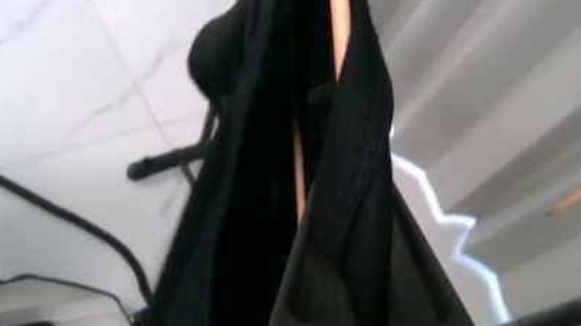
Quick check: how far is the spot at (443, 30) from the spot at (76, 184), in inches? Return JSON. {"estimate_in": 38.3}
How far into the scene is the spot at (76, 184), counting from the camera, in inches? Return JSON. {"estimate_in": 43.5}
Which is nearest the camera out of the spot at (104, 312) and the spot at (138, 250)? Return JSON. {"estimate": "spot at (104, 312)"}
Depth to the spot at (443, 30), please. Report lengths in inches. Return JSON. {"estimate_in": 46.5}
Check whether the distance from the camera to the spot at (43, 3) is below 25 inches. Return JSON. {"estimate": false}
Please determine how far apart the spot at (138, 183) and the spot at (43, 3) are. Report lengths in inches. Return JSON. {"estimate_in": 23.1}
